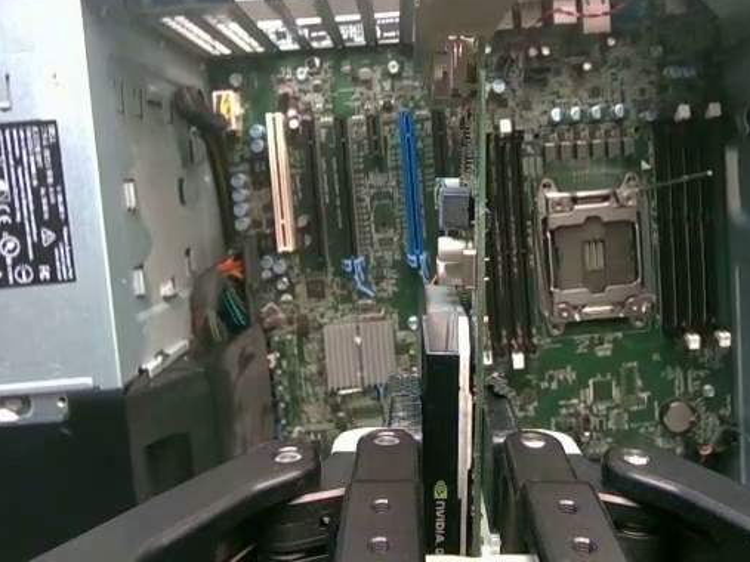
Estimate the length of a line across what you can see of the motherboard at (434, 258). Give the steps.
True size ≈ 31.1 cm
Edges: (247, 289), (723, 211)
Size in pixels = √((723 - 247)² + (289 - 211)²) = 482 px
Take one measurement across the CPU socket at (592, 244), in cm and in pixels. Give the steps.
True size ≈ 8.3 cm
Edges: (589, 191), (598, 318)
Size in pixels = √((598 - 589)² + (318 - 191)²) = 127 px
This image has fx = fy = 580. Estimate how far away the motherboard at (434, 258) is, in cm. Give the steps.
Distance = focal length × true size / size in pixels = 580 × 31.1 / 482 = 37.4 cm
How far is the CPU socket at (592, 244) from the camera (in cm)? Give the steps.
Distance = focal length × true size / size in pixels = 580 × 8.3 / 127 = 37.9 cm
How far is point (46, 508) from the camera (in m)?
0.230
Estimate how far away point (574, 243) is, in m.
0.379
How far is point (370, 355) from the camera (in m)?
0.375
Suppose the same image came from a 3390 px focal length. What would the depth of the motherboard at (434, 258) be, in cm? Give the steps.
Distance = focal length × true size / size in pixels = 3390 × 31.1 / 482 = 218.7 cm
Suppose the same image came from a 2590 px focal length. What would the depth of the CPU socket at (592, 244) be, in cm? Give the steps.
Distance = focal length × true size / size in pixels = 2590 × 8.3 / 127 = 169.3 cm
